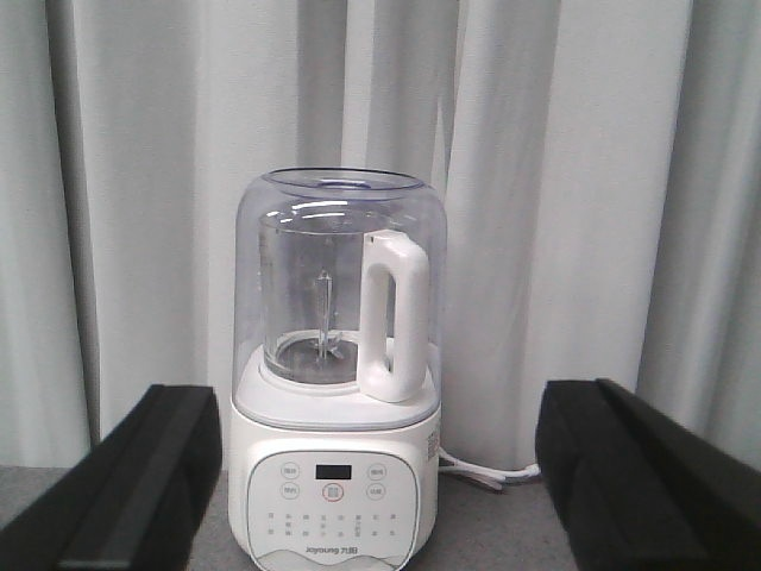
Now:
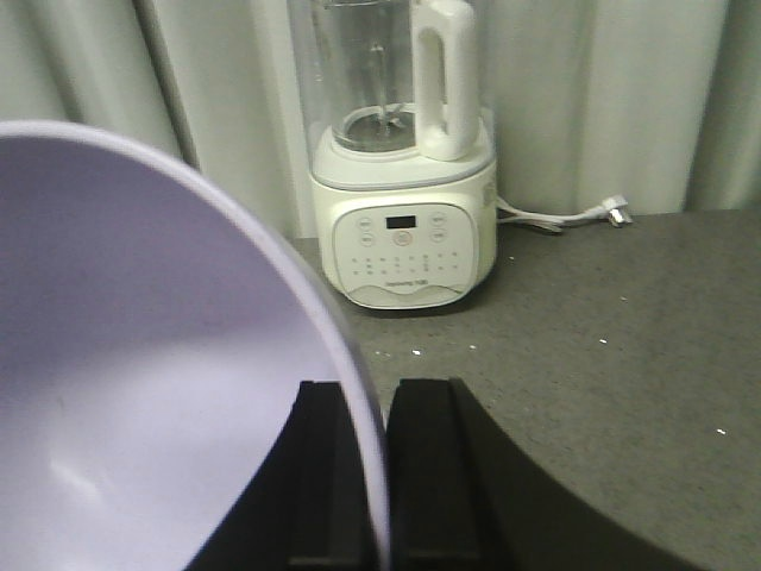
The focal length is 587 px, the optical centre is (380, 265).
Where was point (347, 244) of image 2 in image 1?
[264, 495]
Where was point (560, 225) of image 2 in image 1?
[501, 481]
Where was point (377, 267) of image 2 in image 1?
[298, 526]
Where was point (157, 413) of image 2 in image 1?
out of view
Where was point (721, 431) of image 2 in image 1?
out of view
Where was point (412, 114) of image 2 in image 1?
[353, 345]
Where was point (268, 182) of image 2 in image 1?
hidden
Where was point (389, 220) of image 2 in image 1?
[319, 468]
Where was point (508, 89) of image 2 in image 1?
[450, 329]
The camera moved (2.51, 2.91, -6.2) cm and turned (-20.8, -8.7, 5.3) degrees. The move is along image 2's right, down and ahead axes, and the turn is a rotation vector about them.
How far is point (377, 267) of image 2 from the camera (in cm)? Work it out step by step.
Match in image 1: (298, 526)
Lens distortion: small
Without the rotation = (298, 526) rotated by (20.8, 8.7, -5.3) degrees = (404, 298)
Disparity in y = 298 − 267 = 31 px
Pixels from centre = 298 − 265 = 33 px
Depth = (focal length × move down − pixels from centre × move ahead) ÷ disparity = (587 × 2.91 − 33 × (-6.2)) ÷ 31 = (1708.17 − (-204.6)) ÷ 31 = 1912.77 ÷ 31 = 61.7 cm
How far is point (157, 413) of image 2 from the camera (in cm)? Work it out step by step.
Match in image 1: out of view, so can't triangulate
Depth by eye ≈ 16.0 cm
